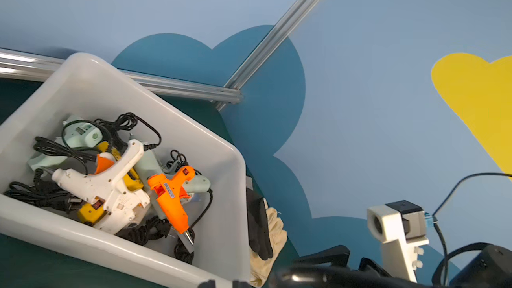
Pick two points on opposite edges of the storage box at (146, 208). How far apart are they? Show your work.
True span ≈ 38.6 cm
Opposite edges: (8, 117), (248, 276)
Apparent span = √((248 - 8)² + (276 - 117)²) = 288 px
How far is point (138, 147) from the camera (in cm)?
40.9
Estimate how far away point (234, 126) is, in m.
0.929
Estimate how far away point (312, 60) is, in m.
0.760
